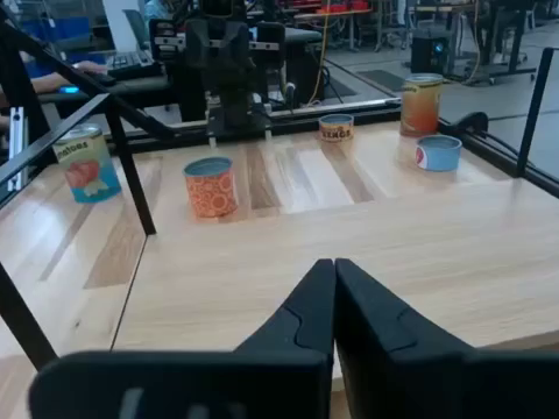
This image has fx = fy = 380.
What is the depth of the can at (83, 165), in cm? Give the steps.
Real size ≈ 6.4 cm
Opposite edges: (65, 174), (108, 155)
Size in the image = √((108 - 65)² + (174 - 155)²) = 47 px
Distance from the camera = focal length · real size / size in the image = 380 · 6.4 / 47 = 51.7 cm
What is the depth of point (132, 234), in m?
0.462
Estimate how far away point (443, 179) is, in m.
0.526
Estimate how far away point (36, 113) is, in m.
0.661
